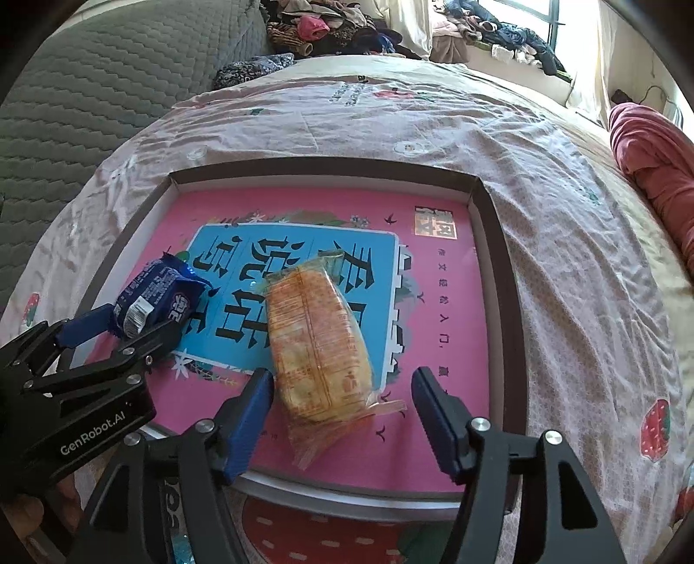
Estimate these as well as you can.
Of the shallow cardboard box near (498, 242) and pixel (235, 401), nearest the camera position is pixel (235, 401).
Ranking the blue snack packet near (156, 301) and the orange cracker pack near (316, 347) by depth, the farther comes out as the blue snack packet.
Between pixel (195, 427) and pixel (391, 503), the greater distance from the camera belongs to pixel (391, 503).
